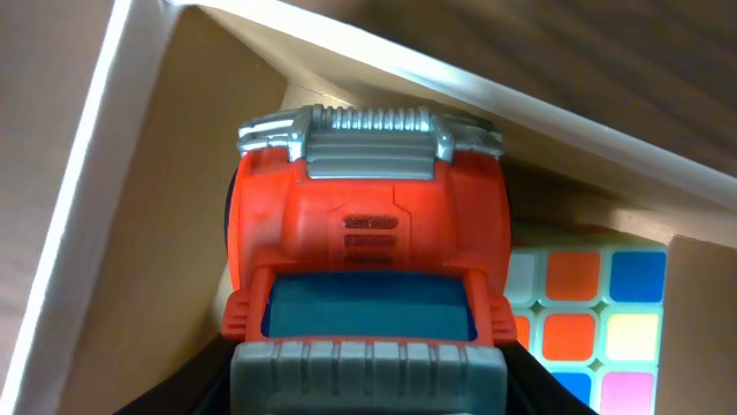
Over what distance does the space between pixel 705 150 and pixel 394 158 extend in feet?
0.537

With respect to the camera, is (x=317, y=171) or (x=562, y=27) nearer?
(x=317, y=171)

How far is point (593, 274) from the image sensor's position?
130 mm

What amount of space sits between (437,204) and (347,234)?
20 millimetres

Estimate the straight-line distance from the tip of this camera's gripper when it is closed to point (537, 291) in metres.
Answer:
0.070

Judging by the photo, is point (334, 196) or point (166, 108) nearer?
point (334, 196)

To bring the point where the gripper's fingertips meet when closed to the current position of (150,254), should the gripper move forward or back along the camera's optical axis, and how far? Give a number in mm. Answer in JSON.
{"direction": "forward", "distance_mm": 26}

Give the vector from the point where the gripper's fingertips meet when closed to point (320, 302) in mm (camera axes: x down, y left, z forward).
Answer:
(-16, 9, -21)

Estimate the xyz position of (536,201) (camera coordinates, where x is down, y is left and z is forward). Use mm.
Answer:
(-2, -73, 160)

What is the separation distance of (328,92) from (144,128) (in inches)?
2.77

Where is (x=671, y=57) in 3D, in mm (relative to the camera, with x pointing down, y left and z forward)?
(-63, -129, 155)

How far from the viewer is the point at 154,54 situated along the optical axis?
0.302ft

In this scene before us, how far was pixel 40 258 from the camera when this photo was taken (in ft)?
0.587

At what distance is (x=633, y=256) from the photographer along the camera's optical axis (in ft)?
0.423

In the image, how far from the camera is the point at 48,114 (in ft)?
0.556

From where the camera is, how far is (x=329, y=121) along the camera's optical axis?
0.272 ft

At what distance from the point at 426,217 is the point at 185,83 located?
0.251ft

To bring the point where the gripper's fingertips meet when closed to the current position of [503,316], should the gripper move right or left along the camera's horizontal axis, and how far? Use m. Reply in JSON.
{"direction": "right", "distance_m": 0.028}

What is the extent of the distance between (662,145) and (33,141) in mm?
283

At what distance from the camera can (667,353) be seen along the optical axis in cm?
17.0

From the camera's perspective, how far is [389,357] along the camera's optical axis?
0.205 feet

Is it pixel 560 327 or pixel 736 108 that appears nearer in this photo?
pixel 560 327

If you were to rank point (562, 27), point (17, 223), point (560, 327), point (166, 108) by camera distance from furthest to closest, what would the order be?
point (17, 223) → point (562, 27) → point (560, 327) → point (166, 108)

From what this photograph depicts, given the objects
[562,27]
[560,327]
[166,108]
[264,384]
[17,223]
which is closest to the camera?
[264,384]

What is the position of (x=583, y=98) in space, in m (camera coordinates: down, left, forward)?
(-0.046, -0.094, 0.159)

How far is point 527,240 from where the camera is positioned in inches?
5.13
